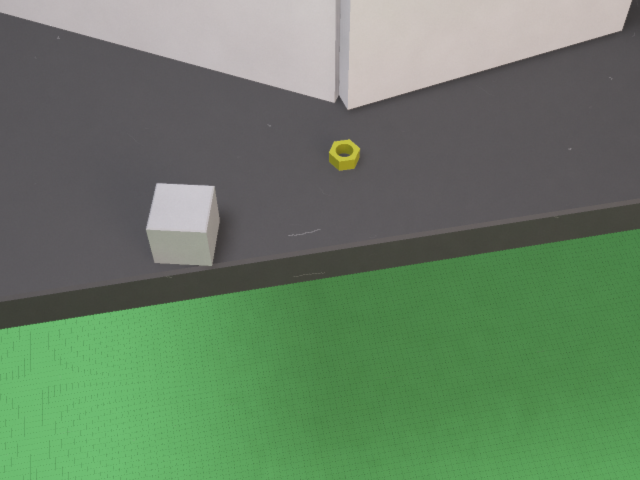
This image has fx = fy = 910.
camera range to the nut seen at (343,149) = 544 millimeters.
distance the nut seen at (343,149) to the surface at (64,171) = 166 millimeters.
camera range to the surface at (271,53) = 560 millimeters.
